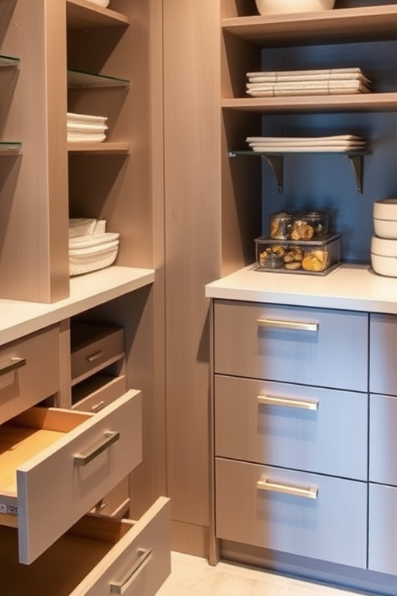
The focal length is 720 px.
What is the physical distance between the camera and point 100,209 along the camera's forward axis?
2.45 meters

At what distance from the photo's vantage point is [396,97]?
2.00 metres

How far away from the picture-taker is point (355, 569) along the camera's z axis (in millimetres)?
2213

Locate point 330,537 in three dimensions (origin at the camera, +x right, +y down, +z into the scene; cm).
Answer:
(38, 69, 219)

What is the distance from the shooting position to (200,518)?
243 centimetres

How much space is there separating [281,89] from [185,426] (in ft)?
3.72

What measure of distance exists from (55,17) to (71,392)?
1082 mm

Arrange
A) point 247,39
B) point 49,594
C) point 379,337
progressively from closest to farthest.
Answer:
point 49,594
point 379,337
point 247,39

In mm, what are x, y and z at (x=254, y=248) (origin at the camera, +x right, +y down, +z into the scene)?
(204, -185, 2607)

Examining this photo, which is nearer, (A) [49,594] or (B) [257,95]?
(A) [49,594]

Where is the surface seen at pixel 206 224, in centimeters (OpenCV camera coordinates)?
(2, -24, 228)

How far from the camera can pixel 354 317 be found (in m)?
2.03

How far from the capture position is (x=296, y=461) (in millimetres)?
2195

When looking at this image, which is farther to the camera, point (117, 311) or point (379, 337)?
point (117, 311)

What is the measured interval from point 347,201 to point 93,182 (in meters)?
0.89

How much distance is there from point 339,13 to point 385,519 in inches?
57.3

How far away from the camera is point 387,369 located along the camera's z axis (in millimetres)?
2025

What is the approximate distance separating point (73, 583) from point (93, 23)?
1620 mm

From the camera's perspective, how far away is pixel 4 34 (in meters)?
1.78

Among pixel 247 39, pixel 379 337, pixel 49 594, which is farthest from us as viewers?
pixel 247 39

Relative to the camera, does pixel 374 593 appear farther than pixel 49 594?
Yes

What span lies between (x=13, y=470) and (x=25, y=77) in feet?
3.09

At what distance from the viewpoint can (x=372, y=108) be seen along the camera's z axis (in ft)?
7.54
